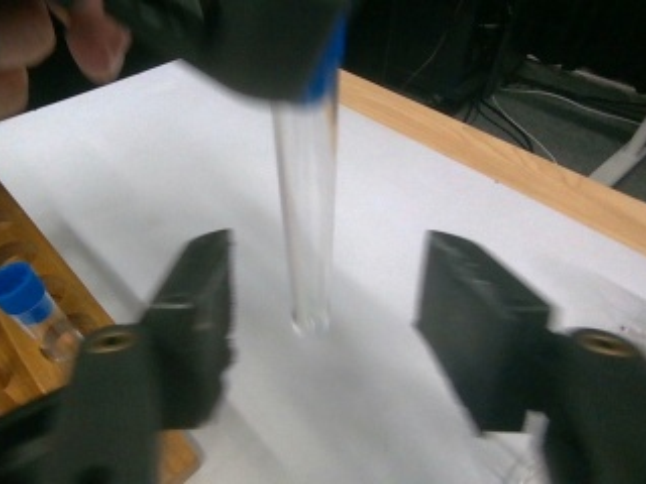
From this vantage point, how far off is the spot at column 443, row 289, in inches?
3.6 in, roughly.
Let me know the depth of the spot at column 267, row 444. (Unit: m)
0.227 m, roughly.
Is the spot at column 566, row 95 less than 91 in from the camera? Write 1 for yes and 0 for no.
1
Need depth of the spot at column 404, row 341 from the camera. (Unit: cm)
27.6 cm, roughly.
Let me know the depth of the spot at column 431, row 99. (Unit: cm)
The spot at column 431, row 99 sits about 167.3 cm away.
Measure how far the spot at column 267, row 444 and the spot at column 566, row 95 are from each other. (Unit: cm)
About 203.4 cm apart.
